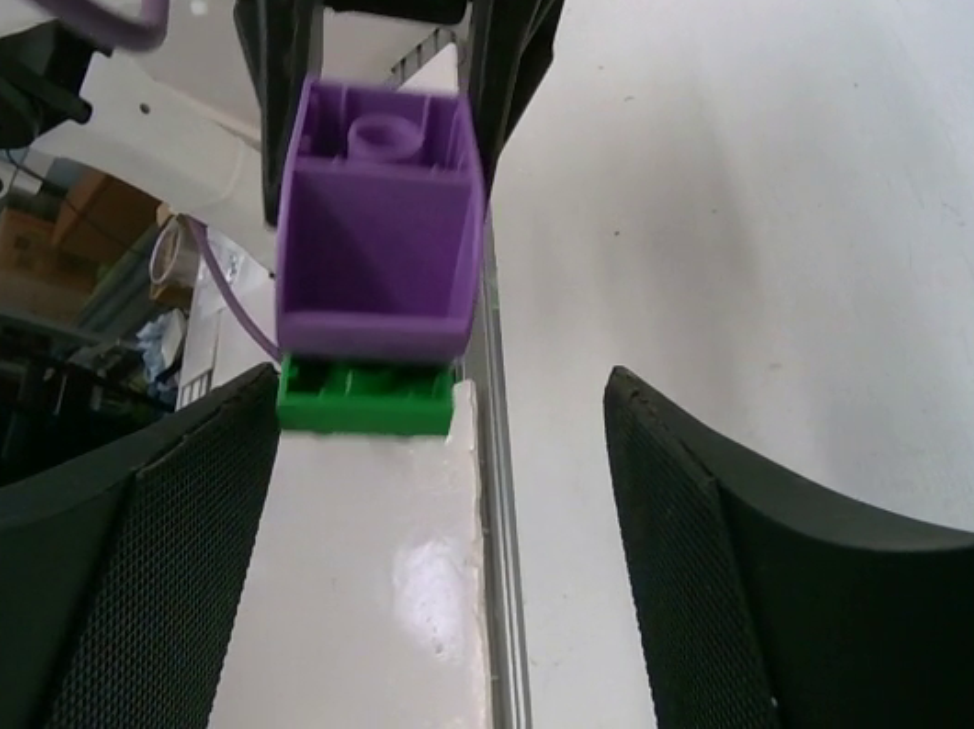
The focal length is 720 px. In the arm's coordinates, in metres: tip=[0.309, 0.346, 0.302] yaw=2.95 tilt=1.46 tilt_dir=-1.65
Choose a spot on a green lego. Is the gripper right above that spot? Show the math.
Green lego: pixel (328, 393)
Where the gripper would land: (902, 559)
Offset right in the image ~ -0.001 m
Offset up in the image ~ -0.011 m (measured parallel to the ground, though from here the point appears above the landing spot)
Image right, in the arm's axes = (cos(yaw), sin(yaw)) = (cos(2.95), sin(2.95)) = (-0.982, 0.190)
Image up, in the arm's axes = (-sin(yaw), cos(yaw)) = (-0.190, -0.982)
Move = offset right * image right + offset up * image up = -0.001 * (-0.982, 0.190) + (-0.011) * (-0.190, -0.982) = (0.003, 0.011) m
Target = tip + move = (0.309, 0.346) + (0.003, 0.011) = (0.312, 0.357) m
Distance to move = sqrt(0.003**2 + 0.011**2) = 0.011 m
Lined up (within 0.02 m)? 0.011 < 0.02, so yes
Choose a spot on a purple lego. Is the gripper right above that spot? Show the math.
Purple lego: pixel (381, 237)
Where the gripper would land: (902, 559)
Offset right in the image ~ 0.022 m (measured parallel to the ground, though from here the point appears left of the landing spot)
Offset up in the image ~ 0.006 m
Image right, in the arm's axes = (cos(yaw), sin(yaw)) = (cos(2.95), sin(2.95)) = (-0.982, 0.190)
Image up, in the arm's axes = (-sin(yaw), cos(yaw)) = (-0.190, -0.982)
Move = offset right * image right + offset up * image up = 0.022 * (-0.982, 0.190) + 0.006 * (-0.190, -0.982) = (-0.023, -0.002) m
Target = tip + move = (0.309, 0.346) + (-0.023, -0.002) = (0.286, 0.344) m
Distance to move = sqrt((-0.023)**2 + (-0.002)**2) = 0.023 m
Lined up (within 0.02 m)? 0.023 >= 0.02, so no
